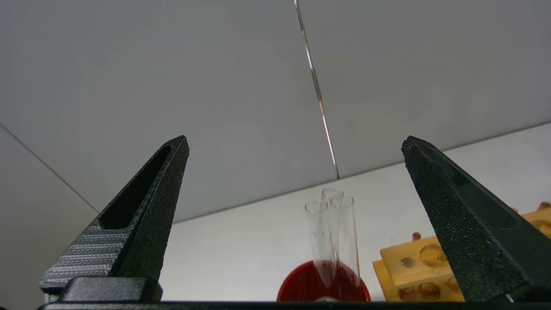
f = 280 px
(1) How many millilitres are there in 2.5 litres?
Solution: There are 2,500 millilitres in 2.5 litres.
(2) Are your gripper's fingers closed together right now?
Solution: No, the two fingers are spread wide apart.
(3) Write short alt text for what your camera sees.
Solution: Open black gripper above a white tabletop
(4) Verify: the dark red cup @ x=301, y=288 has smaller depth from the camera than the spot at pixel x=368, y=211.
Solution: yes
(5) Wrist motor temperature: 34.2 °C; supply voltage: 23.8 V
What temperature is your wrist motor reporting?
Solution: My wrist motor is reporting 34.2 °C.
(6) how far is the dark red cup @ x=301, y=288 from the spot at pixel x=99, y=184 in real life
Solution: 356 mm
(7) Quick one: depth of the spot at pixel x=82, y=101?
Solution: 352 mm
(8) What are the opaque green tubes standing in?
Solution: The tubes are clear, in a red cup.
